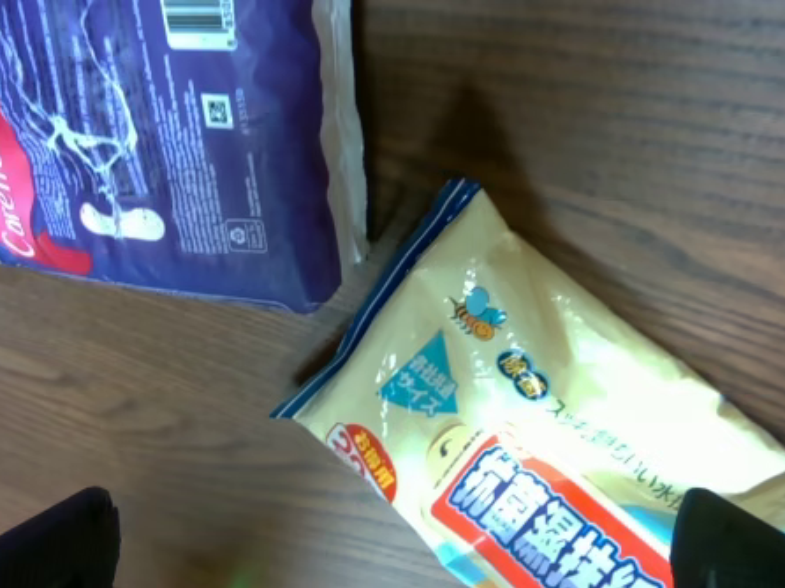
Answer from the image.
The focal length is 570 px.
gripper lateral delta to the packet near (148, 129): 61 mm to the left.
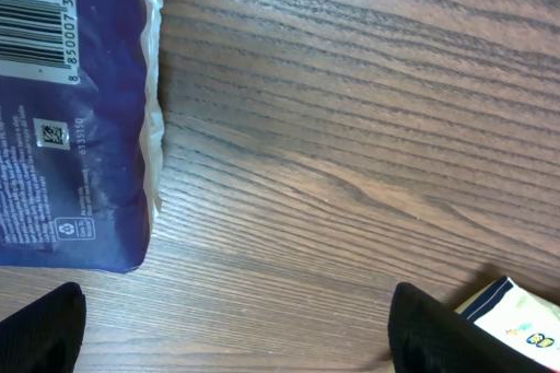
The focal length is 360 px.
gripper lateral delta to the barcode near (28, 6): 41 mm to the left.
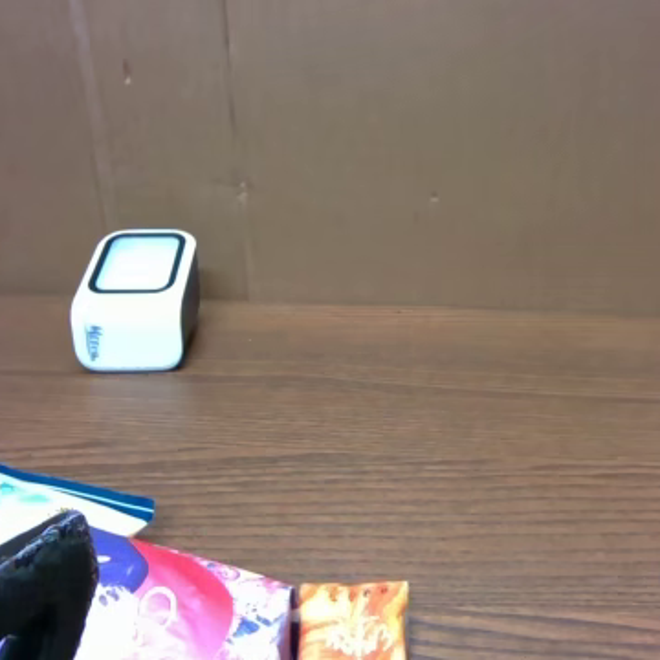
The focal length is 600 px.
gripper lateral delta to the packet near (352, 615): 12 mm to the left.
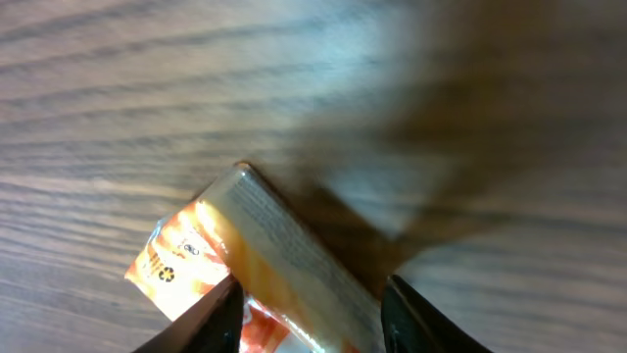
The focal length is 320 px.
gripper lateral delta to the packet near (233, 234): 21 mm to the left.
